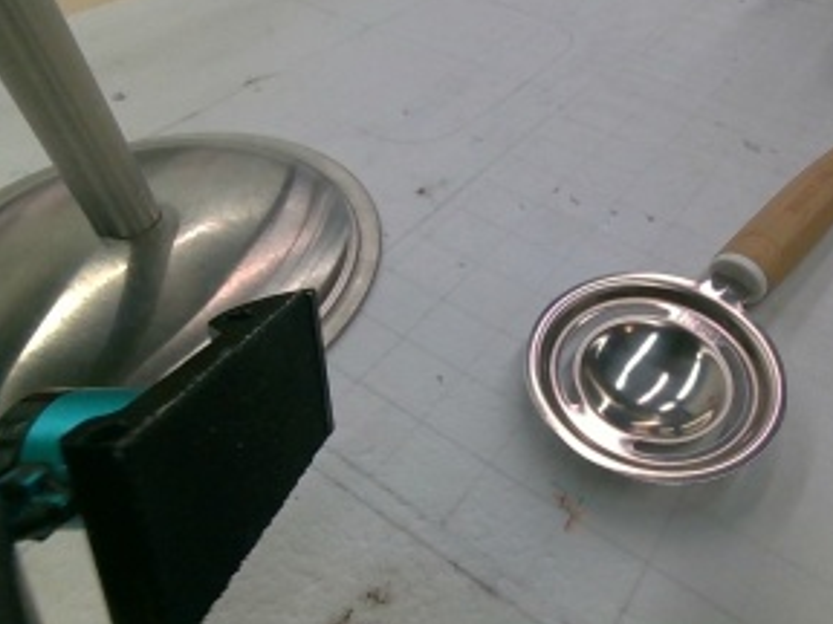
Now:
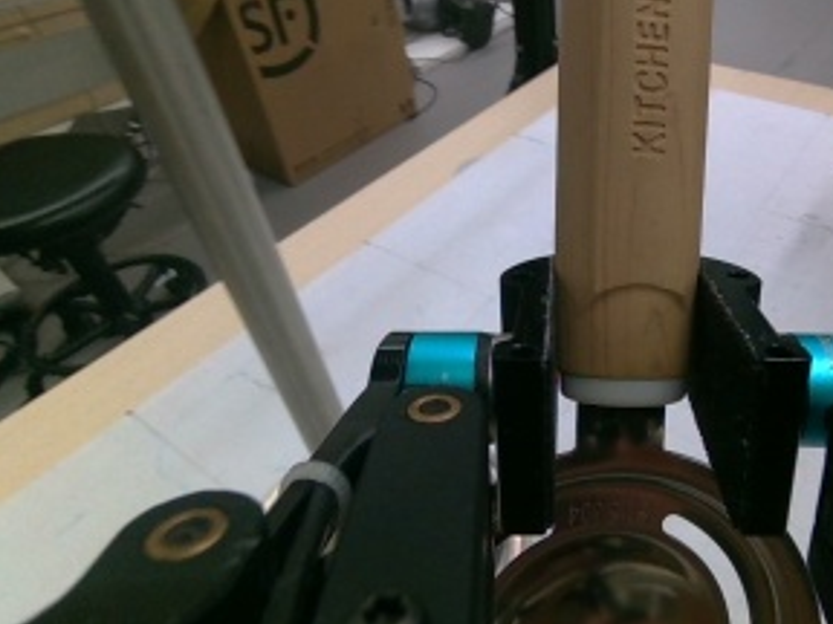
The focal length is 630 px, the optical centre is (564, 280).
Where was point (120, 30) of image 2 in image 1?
out of view
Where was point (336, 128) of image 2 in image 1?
out of view
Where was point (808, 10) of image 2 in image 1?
out of view
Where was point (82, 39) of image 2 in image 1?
out of view
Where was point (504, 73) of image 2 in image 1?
out of view
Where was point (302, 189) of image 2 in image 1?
hidden
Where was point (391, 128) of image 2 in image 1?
hidden
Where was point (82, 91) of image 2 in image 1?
out of view
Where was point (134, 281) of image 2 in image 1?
out of view
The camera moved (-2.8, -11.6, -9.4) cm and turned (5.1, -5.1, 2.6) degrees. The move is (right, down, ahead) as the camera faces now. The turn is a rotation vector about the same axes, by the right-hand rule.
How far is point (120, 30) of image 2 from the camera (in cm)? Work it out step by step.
In image 1: out of view, so can't triangulate
Estimated depth ≈ 14.1 cm
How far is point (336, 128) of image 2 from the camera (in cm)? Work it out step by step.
In image 1: out of view, so can't triangulate
Estimated depth ≈ 185.7 cm
